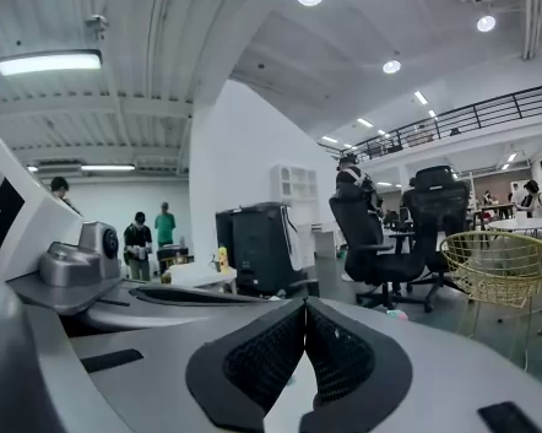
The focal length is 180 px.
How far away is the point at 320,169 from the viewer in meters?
3.824

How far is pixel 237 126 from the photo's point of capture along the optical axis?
2.791 metres

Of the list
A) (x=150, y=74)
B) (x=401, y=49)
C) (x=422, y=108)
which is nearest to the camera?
(x=150, y=74)

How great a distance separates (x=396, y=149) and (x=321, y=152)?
9.176ft

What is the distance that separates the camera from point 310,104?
20.311 ft

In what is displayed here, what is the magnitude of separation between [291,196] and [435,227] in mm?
2364

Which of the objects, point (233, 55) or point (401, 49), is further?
point (401, 49)

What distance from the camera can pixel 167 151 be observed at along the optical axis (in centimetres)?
343.3

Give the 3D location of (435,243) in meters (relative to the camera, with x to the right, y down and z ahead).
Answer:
(1.213, 0.217, 1.051)

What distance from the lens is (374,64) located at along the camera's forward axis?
389.7 cm

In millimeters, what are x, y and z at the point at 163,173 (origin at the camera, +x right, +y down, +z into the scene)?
(-2639, -1013, 4289)

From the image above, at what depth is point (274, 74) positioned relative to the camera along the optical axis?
4.812m

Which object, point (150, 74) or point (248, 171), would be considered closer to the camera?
point (150, 74)

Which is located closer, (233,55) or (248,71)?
(233,55)

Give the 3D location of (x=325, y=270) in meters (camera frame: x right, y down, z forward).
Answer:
(0.804, 0.823, 2.656)

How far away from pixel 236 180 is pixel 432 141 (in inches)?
198.55

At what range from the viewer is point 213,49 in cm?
128.0

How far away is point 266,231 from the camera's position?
1781 millimetres

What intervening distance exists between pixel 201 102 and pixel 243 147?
3.316 ft

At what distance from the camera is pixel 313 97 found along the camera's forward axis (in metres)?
5.812

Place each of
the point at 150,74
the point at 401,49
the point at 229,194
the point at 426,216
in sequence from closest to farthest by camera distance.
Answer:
the point at 426,216 < the point at 150,74 < the point at 229,194 < the point at 401,49

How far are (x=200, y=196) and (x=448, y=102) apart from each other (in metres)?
6.873

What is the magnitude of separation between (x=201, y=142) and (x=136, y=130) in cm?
176.8
